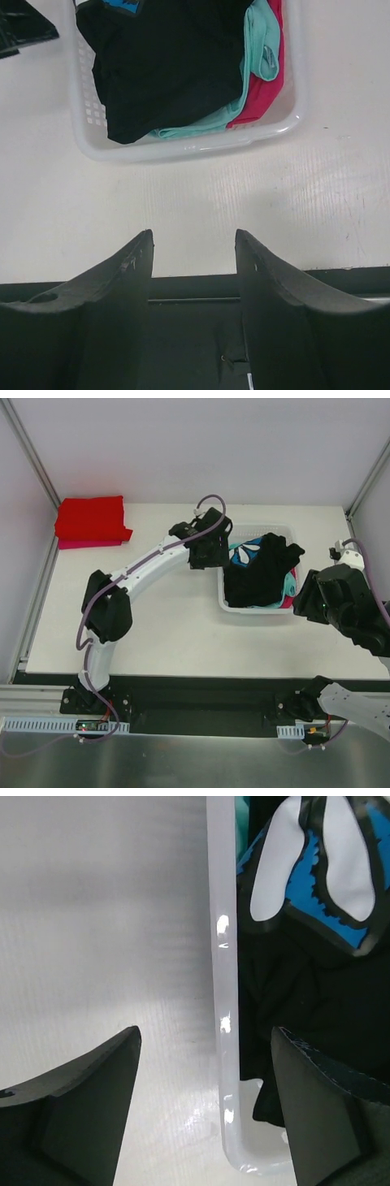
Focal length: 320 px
Report the point-to-point distance between the black shirt at (352, 1007) and the spot at (305, 1075).
133 millimeters
How far back from the lens is the black shirt at (352, 1007)?
207 millimeters
Could you check which is nearer to the camera, the basket at (221, 959) or the spot at (57, 1131)?
the spot at (57, 1131)
How much distance separates the camera from the spot at (305, 1075)?
96 millimeters
Distance between the spot at (284, 906) and the basket at (221, 959) please
54 millimeters
How far back from the lens is the spot at (143, 929)?
258 millimeters
Roughly how far is the spot at (143, 929) from the spot at (12, 846) in the actual scene?
105 millimeters
In three-dimensional space, how far apart are the spot at (240, 850) and the spot at (57, 1131)?
184 millimeters
